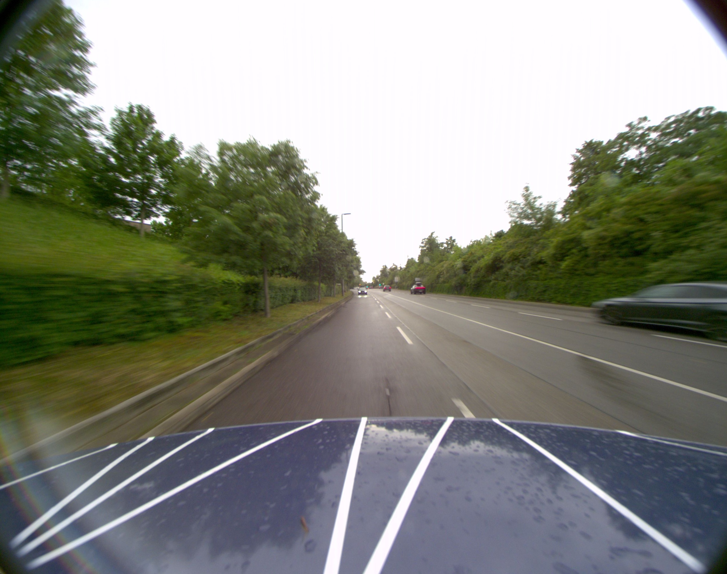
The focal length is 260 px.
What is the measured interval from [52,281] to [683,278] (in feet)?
55.7

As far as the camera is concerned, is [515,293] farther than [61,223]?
Yes

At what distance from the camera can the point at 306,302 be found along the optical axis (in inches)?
711

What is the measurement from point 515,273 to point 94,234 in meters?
24.9

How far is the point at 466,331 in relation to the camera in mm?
9158

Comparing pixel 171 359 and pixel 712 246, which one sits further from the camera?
pixel 712 246

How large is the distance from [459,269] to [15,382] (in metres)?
32.6

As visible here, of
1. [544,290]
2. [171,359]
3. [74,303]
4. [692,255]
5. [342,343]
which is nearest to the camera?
[74,303]

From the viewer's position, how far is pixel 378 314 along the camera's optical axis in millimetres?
15352

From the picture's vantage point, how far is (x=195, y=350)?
210 inches

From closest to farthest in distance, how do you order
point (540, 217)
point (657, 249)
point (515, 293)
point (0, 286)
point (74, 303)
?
point (0, 286), point (74, 303), point (657, 249), point (515, 293), point (540, 217)

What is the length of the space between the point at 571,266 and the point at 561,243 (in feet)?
5.09

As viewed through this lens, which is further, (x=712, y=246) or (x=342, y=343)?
(x=712, y=246)

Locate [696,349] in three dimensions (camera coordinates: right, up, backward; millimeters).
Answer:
(7636, -1381, -5876)

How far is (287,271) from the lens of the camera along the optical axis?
2717 cm

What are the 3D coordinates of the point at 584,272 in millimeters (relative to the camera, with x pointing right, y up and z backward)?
(12385, 1005, -14401)

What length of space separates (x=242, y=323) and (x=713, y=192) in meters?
17.9

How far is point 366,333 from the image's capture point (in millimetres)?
9347

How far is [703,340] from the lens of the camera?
264 inches

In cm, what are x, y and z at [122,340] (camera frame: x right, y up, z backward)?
(-414, -86, -436)

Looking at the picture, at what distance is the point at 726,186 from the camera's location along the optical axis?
9.83 m

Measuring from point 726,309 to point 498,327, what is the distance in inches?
198

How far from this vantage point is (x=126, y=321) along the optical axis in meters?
4.72
